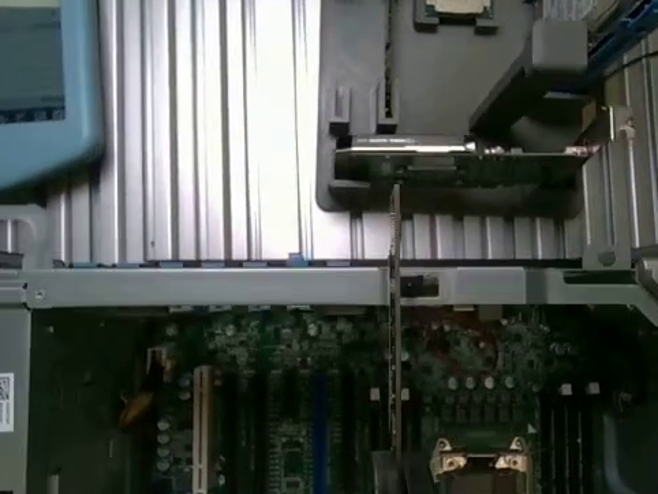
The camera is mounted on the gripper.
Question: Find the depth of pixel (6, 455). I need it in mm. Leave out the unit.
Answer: 238

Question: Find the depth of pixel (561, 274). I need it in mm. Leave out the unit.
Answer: 256

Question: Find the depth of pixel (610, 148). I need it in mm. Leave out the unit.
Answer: 421

